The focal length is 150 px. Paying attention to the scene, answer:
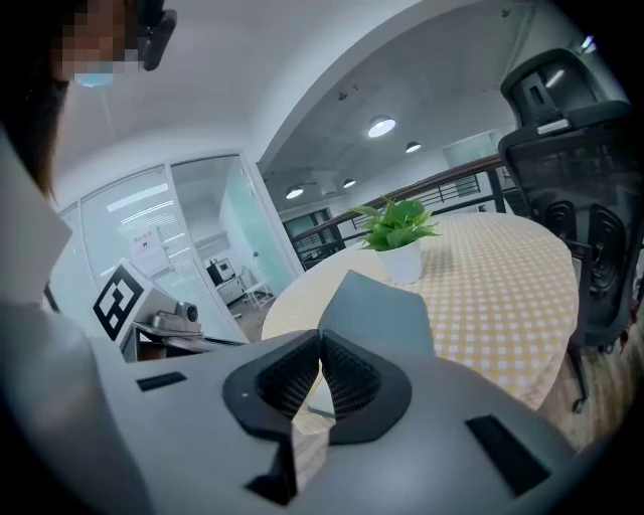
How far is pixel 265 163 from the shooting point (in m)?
1.898

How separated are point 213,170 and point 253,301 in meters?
2.754

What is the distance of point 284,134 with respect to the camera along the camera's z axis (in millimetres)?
1465

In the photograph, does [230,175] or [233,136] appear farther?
[230,175]

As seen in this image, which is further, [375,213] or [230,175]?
[230,175]

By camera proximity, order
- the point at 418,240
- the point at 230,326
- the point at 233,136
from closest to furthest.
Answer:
the point at 418,240, the point at 230,326, the point at 233,136

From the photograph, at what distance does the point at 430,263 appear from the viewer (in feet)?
1.167

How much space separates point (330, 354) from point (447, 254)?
0.431 meters

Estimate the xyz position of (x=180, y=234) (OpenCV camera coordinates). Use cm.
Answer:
(-140.7, -21.9, 119.3)

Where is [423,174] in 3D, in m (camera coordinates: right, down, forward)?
(3.403, -2.744, 4.137)

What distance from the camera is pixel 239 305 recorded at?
3.688 m

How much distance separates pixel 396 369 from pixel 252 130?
103.93 inches

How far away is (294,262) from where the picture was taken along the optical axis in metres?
2.015

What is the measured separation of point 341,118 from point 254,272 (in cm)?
397.7

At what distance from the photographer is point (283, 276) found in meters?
2.167

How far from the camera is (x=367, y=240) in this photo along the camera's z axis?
340mm

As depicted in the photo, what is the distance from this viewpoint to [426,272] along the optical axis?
1.080 ft
